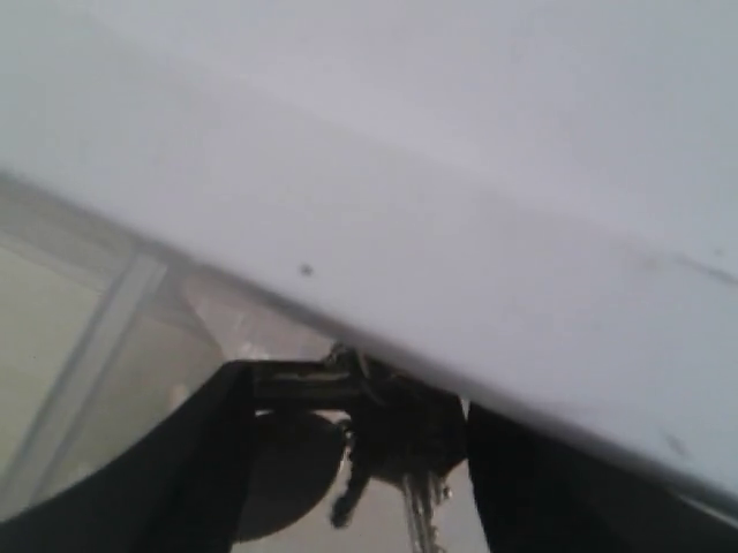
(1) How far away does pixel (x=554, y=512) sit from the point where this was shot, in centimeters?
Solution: 7.3 cm.
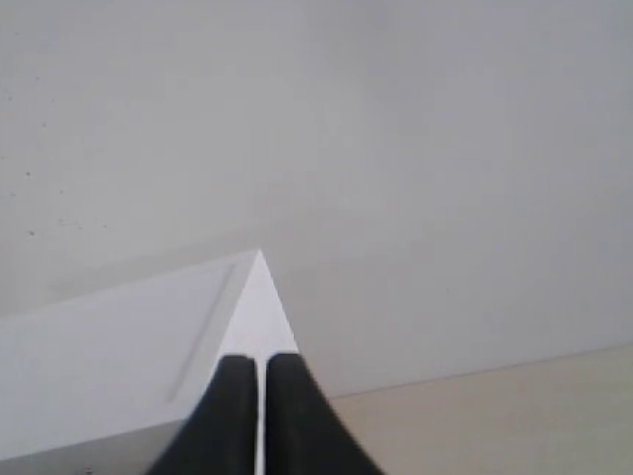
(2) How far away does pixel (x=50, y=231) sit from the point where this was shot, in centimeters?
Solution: 77.3 cm.
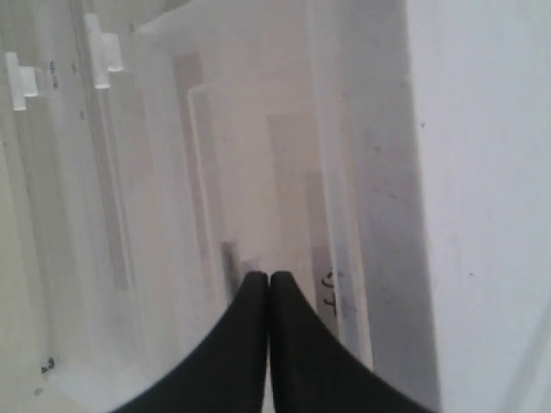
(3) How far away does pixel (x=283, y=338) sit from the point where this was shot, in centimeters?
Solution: 8.4 cm.
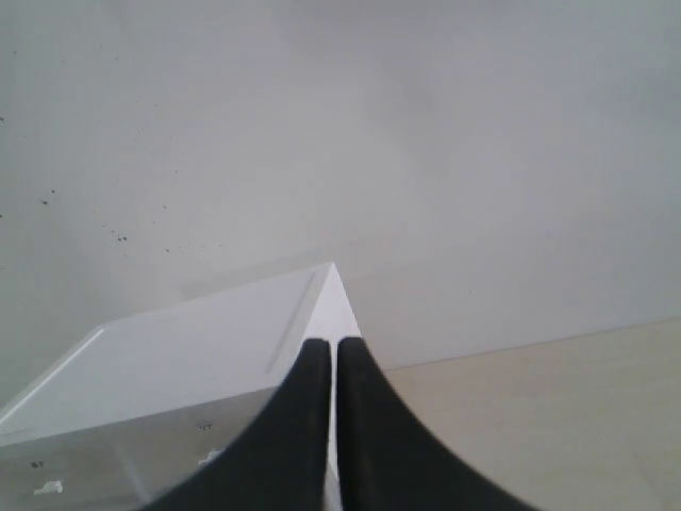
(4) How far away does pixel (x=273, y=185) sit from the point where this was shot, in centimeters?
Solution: 73.4 cm.
